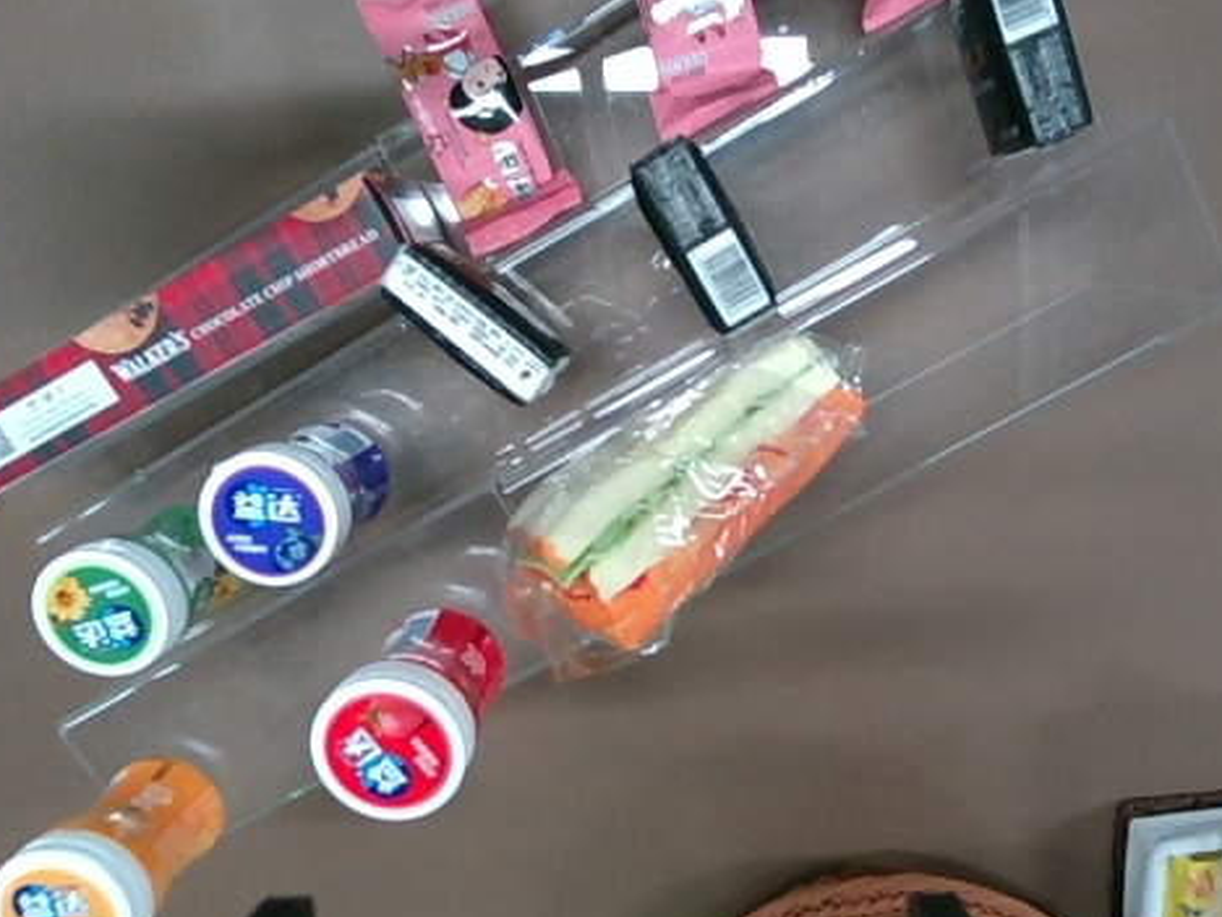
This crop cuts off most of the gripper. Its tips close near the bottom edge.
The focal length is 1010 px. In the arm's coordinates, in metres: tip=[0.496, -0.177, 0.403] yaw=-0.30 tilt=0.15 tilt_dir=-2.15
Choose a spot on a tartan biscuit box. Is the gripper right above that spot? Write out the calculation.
Tartan biscuit box: pixel (152, 346)
Where the gripper would land: (678, 578)
Error right in the picture ≈ -0.230 m
Error up in the picture ≈ 0.071 m
Picture right, in the arm's axes = (cos(yaw), sin(yaw)) = (cos(-0.30), sin(-0.30)) = (0.955, -0.296)
Picture up, in the arm's axes = (-sin(yaw), cos(yaw)) = (0.296, 0.955)
Move = error right × picture right + error up × picture up = -0.230 × (0.955, -0.296) + 0.071 × (0.296, 0.955) = (-0.199, 0.136) m
New position = tip + move = (0.496, -0.177) + (-0.199, 0.136) = (0.297, -0.041) m
Length of the move = √((-0.199)² + 0.136²) = 0.241 m
Lined up (within 0.02 m)? 0.241 ≥ 0.02, so no
